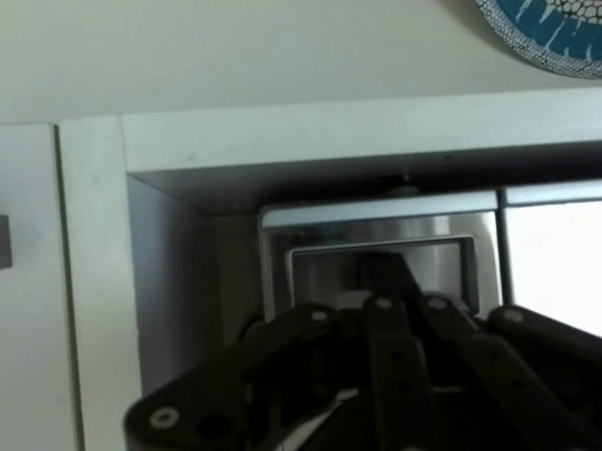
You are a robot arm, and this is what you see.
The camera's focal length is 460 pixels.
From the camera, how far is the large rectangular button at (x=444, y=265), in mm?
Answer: 167 millimeters
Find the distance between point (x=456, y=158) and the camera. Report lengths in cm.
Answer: 17.4 centimeters
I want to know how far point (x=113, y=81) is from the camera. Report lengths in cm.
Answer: 49.6 centimeters
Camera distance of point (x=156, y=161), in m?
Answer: 0.145 meters
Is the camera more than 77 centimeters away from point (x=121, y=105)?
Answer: no
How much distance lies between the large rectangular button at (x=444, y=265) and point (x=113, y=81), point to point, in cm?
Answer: 45.0 centimeters
